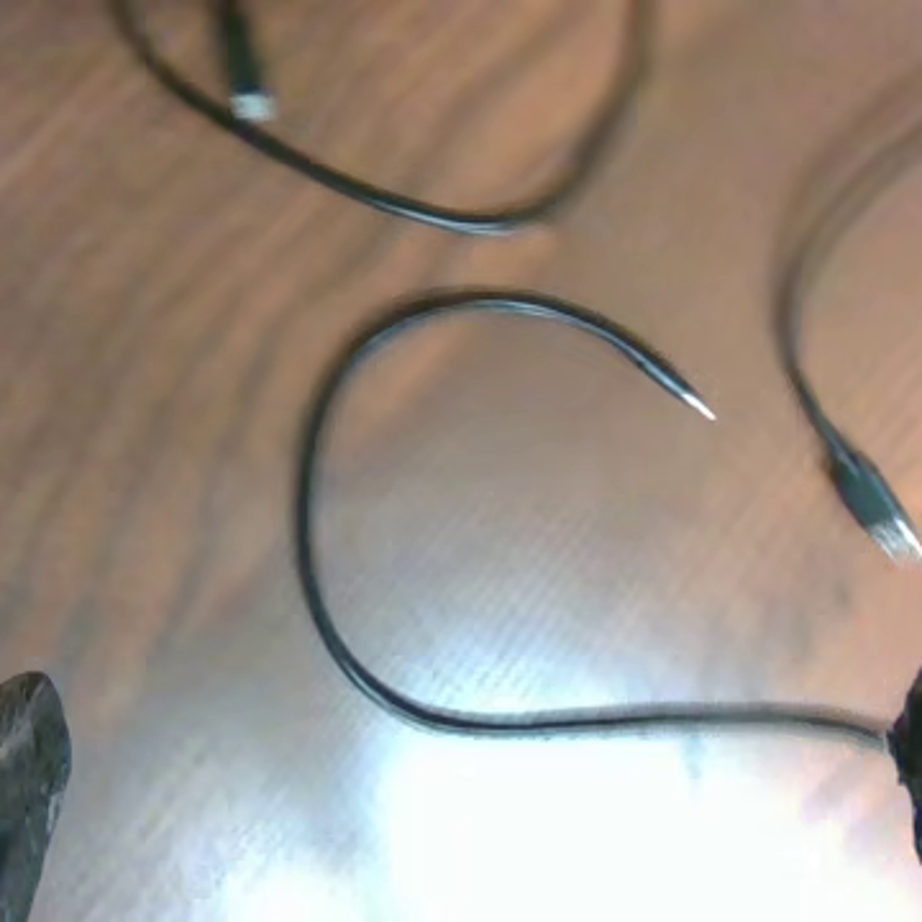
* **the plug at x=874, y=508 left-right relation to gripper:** right
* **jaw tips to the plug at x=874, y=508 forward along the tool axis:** 8 in
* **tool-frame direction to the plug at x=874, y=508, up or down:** down
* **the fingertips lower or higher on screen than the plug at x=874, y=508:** lower
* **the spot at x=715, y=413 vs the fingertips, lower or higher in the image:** higher
